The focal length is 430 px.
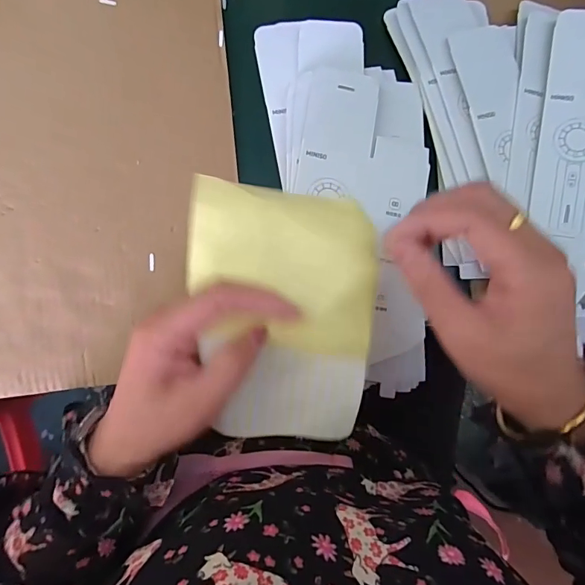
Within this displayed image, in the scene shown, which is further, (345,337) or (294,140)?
(294,140)

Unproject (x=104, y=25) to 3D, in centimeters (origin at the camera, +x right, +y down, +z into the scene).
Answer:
(-17.6, -25.1, 38.6)

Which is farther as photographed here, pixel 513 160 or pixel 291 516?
pixel 513 160

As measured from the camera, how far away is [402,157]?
1.245ft

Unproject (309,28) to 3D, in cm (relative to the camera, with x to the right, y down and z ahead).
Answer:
(1.6, -25.0, 39.0)

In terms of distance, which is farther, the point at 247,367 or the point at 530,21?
the point at 530,21

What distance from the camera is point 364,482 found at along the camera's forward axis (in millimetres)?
311

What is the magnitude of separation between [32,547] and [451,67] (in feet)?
1.633

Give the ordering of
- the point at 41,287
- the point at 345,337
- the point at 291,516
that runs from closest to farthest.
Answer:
the point at 291,516
the point at 345,337
the point at 41,287

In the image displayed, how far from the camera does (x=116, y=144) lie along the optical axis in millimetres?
385

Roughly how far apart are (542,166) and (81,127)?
0.420 m

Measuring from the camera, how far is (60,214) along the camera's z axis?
0.375 metres

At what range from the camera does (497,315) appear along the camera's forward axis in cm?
21.5

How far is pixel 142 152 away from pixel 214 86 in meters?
0.093

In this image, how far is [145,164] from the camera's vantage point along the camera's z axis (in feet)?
1.271

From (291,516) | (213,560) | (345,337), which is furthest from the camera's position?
(345,337)

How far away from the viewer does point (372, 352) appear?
37.3cm

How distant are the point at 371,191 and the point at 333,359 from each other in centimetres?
17.1

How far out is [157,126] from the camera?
1.280 ft

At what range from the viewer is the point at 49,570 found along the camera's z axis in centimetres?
28.4

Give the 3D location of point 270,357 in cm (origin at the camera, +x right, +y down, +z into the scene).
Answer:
(-1.4, 4.0, 27.3)

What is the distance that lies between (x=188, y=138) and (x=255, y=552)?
1.092 ft

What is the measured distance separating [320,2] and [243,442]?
1.428 ft
